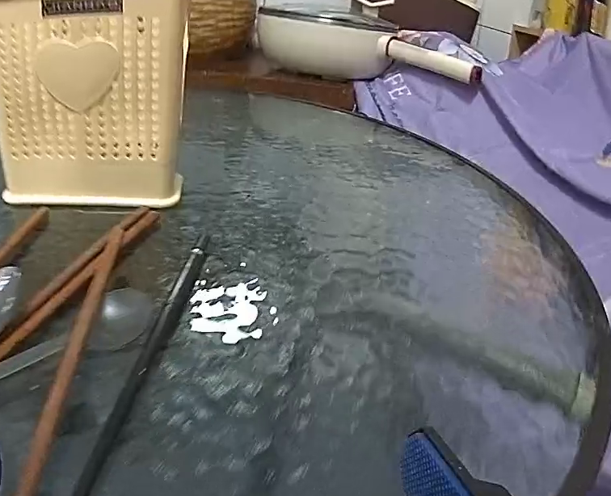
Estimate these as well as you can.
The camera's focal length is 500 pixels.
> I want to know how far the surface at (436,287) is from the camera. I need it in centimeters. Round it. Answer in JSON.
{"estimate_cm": 32}
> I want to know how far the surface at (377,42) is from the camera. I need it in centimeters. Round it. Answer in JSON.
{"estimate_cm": 86}
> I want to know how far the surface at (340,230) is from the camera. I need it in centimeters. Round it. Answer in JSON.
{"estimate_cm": 36}
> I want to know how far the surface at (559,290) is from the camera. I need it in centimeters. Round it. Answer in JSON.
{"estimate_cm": 34}
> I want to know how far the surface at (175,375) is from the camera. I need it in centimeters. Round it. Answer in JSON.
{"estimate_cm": 21}
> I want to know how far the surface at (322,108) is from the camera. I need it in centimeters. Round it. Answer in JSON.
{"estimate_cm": 72}
